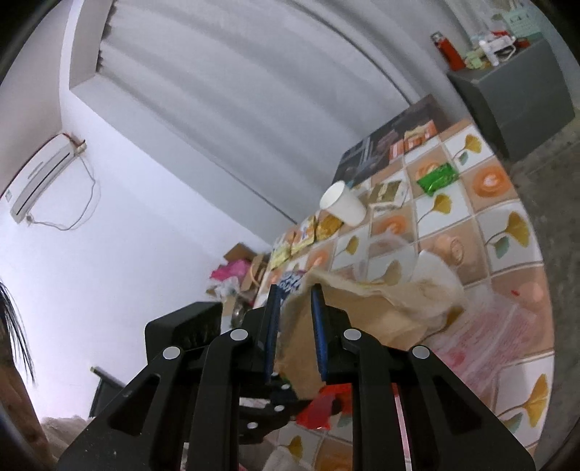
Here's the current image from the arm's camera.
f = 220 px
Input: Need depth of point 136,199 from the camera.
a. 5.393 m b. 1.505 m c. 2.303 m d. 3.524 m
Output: b
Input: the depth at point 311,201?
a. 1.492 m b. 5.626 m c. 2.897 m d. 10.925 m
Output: a
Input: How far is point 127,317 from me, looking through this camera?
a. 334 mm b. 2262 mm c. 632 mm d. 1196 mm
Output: d
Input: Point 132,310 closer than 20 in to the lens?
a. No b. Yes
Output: a
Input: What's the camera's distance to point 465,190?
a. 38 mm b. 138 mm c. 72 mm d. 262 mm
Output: d
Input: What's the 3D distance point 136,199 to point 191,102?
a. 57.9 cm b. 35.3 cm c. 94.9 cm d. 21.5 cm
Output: c
